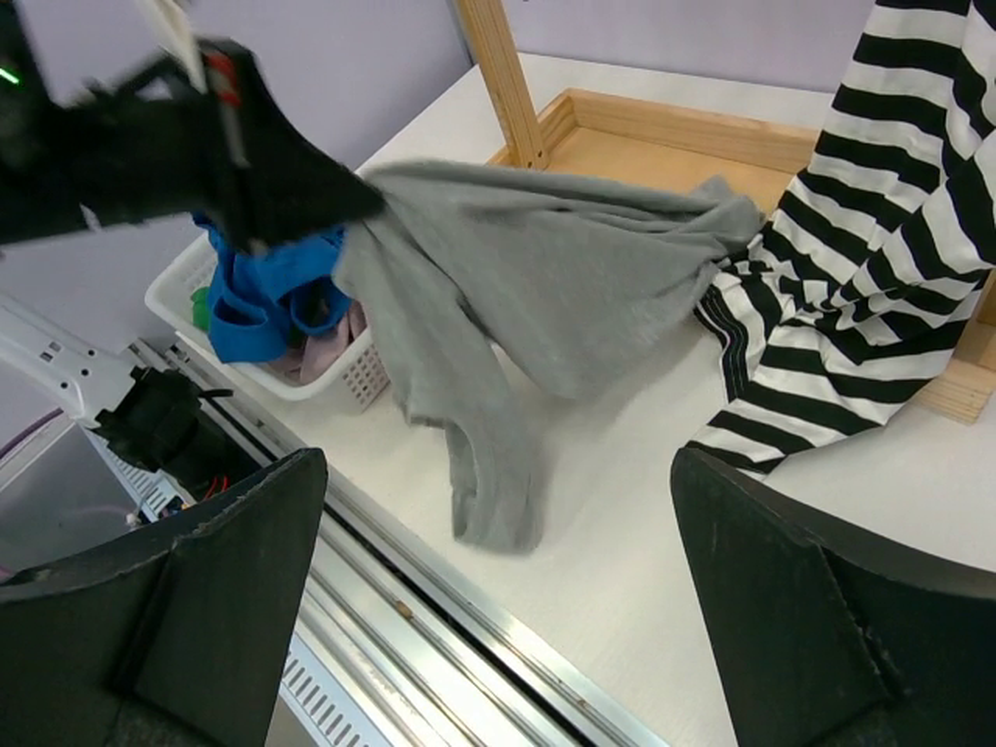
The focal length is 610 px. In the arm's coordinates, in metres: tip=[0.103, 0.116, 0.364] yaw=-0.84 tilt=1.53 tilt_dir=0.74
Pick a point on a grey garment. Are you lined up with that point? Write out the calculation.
Grey garment: pixel (571, 271)
Where the gripper would land if lowered vertically: (656, 707)
Error right in the image ≈ -0.002 m
Error up in the image ≈ 0.268 m
Image right, in the arm's axes = (cos(yaw), sin(yaw)) = (cos(-0.84), sin(-0.84)) = (0.667, -0.745)
Image up, in the arm's axes = (-sin(yaw), cos(yaw)) = (0.745, 0.667)
Move = error right × image right + error up × image up = -0.002 × (0.667, -0.745) + 0.268 × (0.745, 0.667) = (0.198, 0.180) m
New position = tip + move = (0.103, 0.116) + (0.198, 0.180) = (0.301, 0.296) m
Length of the move = √(0.198² + 0.180²) = 0.268 m
Lined up (within 0.02 m)? 0.268 ≥ 0.02, so no
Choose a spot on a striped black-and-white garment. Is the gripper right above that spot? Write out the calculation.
Striped black-and-white garment: pixel (845, 307)
Where the gripper would land if lowered vertically: (656, 707)
Error right in the image ≈ 0.183 m
Error up in the image ≈ 0.228 m
Image right, in the arm's axes = (cos(yaw), sin(yaw)) = (cos(-0.84), sin(-0.84)) = (0.667, -0.745)
Image up, in the arm's axes = (-sin(yaw), cos(yaw)) = (0.745, 0.667)
Move = error right × image right + error up × image up = 0.183 × (0.667, -0.745) + 0.228 × (0.745, 0.667) = (0.292, 0.016) m
New position = tip + move = (0.103, 0.116) + (0.292, 0.016) = (0.395, 0.132) m
Length of the move = √(0.292² + 0.016²) = 0.292 m
Lined up (within 0.02 m)? 0.292 ≥ 0.02, so no
